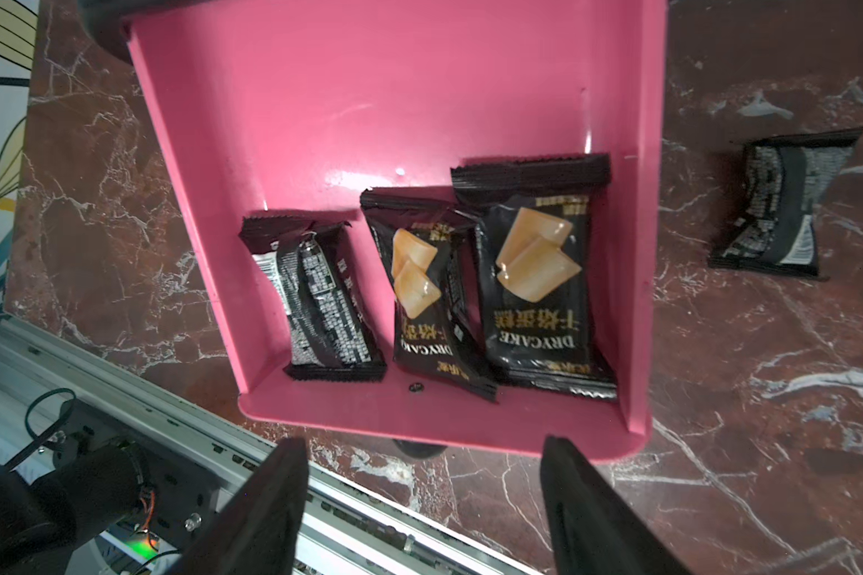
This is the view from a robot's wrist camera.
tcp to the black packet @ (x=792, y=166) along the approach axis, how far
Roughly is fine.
~12 cm
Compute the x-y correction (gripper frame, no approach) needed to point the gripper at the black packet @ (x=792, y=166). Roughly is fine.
Right 18 cm, up 4 cm
